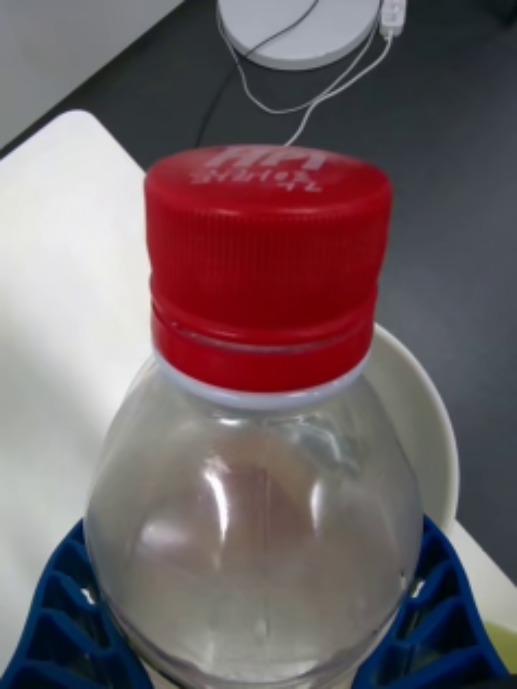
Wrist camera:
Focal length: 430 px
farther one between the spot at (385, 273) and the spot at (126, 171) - the spot at (385, 273)
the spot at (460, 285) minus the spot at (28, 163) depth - 0.62 m
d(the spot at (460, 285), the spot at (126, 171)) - 1.02 m
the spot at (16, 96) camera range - 1.47 m
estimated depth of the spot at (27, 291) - 0.57 m
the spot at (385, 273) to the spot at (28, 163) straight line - 0.98 m
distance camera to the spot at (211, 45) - 1.58 m
